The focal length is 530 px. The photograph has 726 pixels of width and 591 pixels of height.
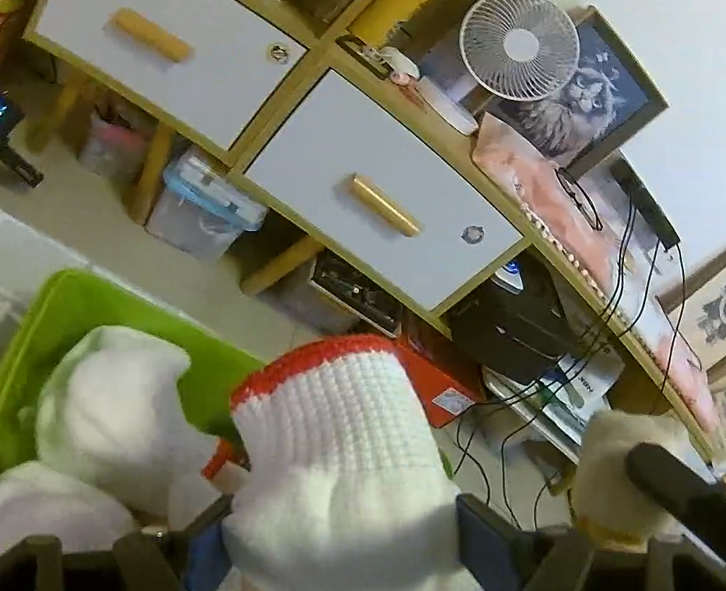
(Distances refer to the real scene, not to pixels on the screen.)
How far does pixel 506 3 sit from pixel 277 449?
778mm

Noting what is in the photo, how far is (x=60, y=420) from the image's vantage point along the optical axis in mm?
176

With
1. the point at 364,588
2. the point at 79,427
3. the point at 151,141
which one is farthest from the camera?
the point at 151,141

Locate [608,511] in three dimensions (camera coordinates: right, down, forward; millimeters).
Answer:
(89, 73, 160)

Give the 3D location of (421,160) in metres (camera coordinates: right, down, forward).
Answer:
(0.077, -0.183, 0.689)

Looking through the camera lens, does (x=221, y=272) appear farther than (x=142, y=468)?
Yes

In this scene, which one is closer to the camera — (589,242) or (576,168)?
(589,242)

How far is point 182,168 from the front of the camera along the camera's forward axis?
72.6cm

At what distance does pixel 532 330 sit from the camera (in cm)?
79.0

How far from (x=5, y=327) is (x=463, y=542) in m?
0.24

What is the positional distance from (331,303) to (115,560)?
2.656 feet

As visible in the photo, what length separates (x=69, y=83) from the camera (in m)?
0.66

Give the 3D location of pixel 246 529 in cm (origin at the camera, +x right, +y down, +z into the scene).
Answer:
(-2.8, 5.5, 11.3)

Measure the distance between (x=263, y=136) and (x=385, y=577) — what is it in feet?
2.12

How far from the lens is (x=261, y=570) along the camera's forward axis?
0.11 metres

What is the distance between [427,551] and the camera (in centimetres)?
11.7

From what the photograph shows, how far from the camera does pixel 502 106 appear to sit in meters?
0.89

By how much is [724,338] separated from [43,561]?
1.44 m

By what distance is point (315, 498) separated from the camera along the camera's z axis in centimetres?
11.8

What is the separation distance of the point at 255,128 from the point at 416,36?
33.1cm

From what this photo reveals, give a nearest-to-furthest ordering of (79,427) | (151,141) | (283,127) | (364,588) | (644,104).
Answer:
(364,588)
(79,427)
(283,127)
(151,141)
(644,104)

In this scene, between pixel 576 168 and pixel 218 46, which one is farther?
pixel 576 168

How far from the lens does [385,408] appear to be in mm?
138
